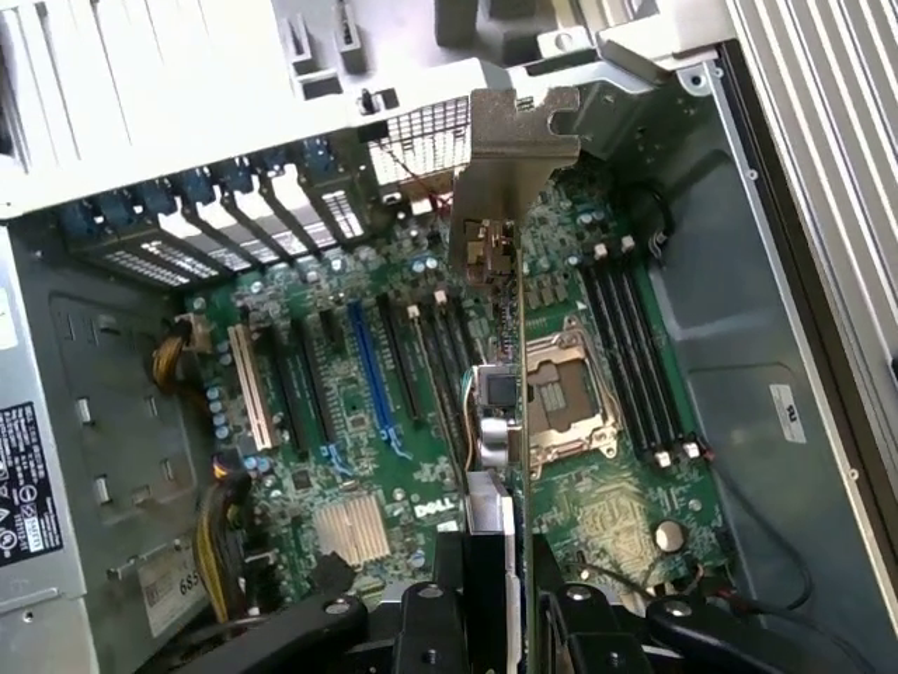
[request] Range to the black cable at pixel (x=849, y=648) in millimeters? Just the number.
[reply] 266
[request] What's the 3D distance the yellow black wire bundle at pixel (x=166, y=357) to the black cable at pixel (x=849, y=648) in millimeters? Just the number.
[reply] 387
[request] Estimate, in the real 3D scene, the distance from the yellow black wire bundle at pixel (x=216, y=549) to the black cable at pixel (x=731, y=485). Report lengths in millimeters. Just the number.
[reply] 315
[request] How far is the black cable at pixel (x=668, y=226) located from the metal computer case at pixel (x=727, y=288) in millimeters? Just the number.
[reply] 72
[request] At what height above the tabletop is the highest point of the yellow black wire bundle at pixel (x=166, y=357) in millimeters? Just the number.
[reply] 92
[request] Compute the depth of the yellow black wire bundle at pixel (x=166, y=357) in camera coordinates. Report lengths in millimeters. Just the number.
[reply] 316
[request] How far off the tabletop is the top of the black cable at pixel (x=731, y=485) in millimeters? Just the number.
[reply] 114
